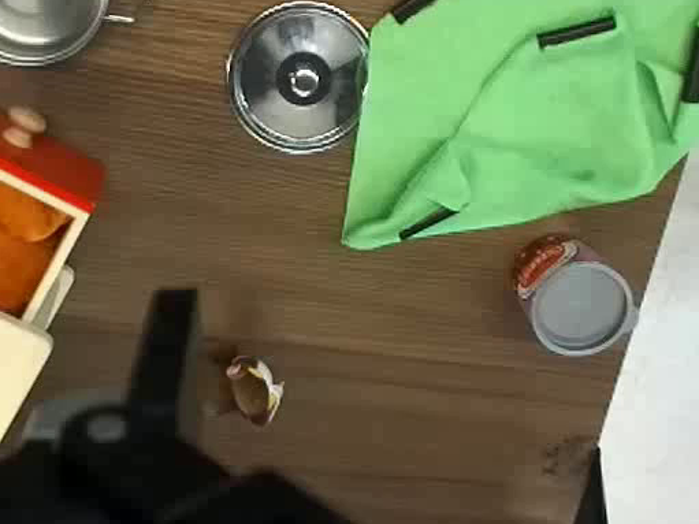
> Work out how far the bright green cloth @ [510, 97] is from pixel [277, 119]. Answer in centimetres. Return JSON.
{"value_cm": 14.8}
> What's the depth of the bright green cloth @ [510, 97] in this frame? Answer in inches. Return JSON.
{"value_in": 24.5}
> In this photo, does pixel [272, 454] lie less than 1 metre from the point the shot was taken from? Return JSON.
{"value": true}
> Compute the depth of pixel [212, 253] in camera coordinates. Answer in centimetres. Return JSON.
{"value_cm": 67.9}
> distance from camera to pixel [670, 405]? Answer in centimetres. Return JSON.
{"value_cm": 157.1}
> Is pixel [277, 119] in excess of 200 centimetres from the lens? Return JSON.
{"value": false}
